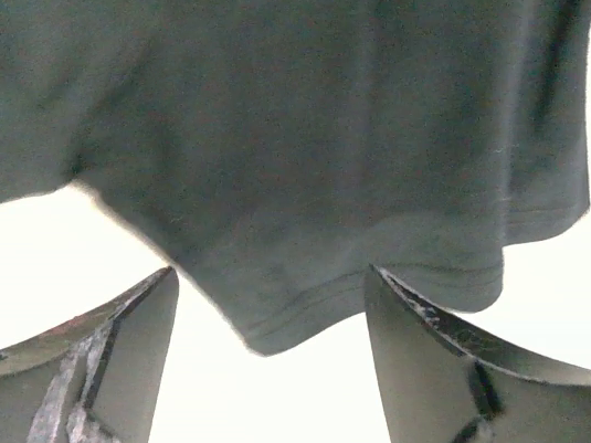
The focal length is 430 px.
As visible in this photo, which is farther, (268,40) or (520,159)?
(520,159)

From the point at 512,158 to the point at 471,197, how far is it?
21 millimetres

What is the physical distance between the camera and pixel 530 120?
15.4 cm

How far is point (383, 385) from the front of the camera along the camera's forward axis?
0.408ft

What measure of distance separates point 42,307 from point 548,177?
195 millimetres

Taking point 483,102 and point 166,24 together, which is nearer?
point 166,24

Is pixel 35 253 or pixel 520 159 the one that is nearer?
pixel 35 253

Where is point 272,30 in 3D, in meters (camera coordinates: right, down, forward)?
(-0.006, -0.049, 0.110)

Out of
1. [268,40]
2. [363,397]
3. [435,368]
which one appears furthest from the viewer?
[363,397]

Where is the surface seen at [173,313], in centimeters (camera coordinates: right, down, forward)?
(-4.1, 3.1, 14.6)

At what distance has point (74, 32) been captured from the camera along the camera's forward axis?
97mm

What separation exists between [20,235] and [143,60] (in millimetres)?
68

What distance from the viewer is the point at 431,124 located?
14.3 centimetres

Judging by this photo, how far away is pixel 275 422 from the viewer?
24.1 centimetres

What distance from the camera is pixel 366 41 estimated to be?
12.0cm

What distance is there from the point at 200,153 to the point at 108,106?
2.8cm

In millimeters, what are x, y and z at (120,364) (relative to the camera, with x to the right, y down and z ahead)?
(-39, 32, 95)

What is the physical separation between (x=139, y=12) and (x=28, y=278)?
0.309 feet

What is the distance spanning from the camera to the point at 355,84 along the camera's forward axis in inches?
4.98

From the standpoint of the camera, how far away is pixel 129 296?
0.361ft

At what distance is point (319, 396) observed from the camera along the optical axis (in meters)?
0.235

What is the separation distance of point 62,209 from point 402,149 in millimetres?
109

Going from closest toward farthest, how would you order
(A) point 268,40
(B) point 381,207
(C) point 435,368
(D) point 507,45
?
(C) point 435,368
(A) point 268,40
(D) point 507,45
(B) point 381,207
